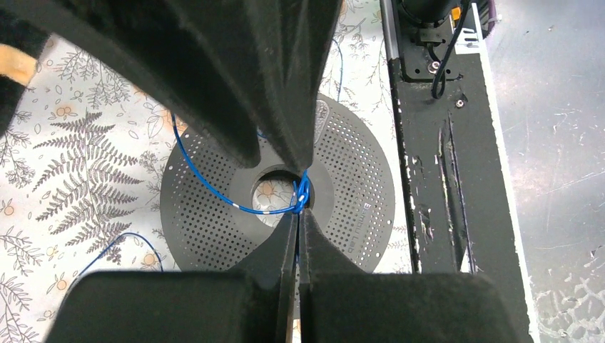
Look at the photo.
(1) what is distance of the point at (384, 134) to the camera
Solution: The depth is 35.5 centimeters.
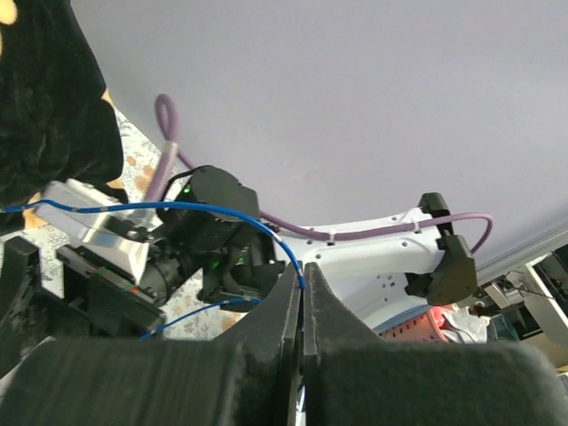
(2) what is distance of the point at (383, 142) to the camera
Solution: The depth is 77.3 centimeters.
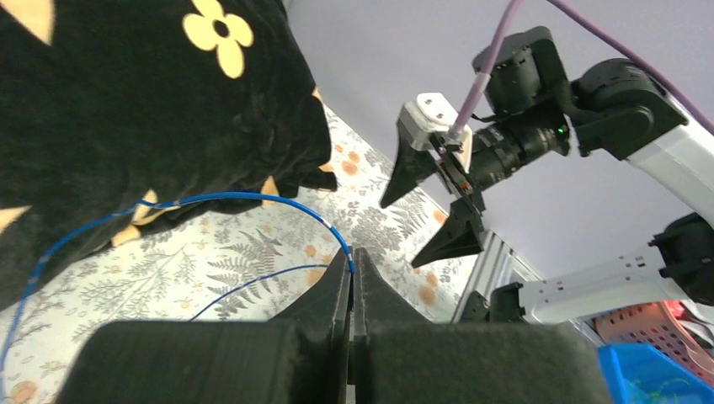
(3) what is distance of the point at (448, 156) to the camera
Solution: The depth is 32.6 centimeters.
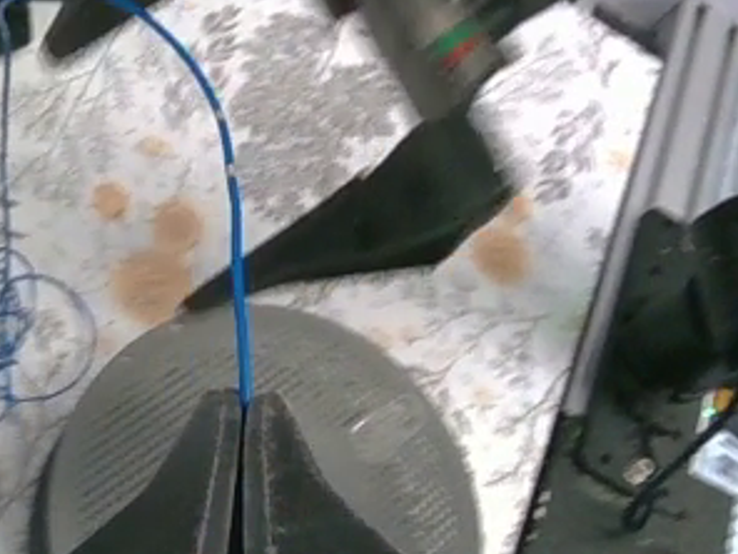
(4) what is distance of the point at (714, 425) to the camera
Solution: The depth is 64.6 centimeters.
